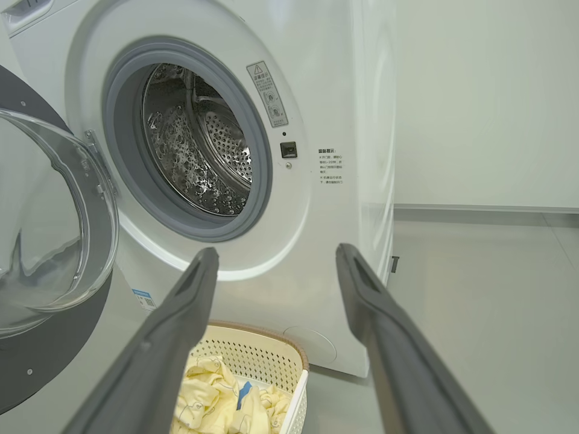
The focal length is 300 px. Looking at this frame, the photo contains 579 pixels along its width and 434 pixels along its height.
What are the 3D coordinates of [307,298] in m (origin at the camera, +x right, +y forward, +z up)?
(0.030, 0.514, -0.140)

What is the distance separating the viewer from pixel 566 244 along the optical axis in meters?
0.852

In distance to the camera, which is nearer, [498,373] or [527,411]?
[527,411]

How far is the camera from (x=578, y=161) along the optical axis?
81.9 cm

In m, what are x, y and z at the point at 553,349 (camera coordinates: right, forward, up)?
(0.523, 0.589, -0.263)

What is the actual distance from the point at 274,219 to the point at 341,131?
0.185m

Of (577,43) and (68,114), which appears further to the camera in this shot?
(577,43)

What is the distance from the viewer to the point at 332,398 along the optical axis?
22.52 inches

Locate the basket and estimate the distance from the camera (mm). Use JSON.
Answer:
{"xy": [255, 356], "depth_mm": 589}

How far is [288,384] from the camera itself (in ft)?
1.862

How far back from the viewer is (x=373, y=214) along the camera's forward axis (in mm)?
473

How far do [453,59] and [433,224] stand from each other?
520 millimetres

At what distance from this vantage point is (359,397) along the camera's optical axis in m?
0.565

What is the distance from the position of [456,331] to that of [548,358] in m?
0.161

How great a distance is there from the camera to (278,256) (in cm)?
50.7

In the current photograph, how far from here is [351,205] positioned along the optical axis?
0.393 m

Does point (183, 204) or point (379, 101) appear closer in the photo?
point (379, 101)

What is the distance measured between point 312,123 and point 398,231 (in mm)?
792
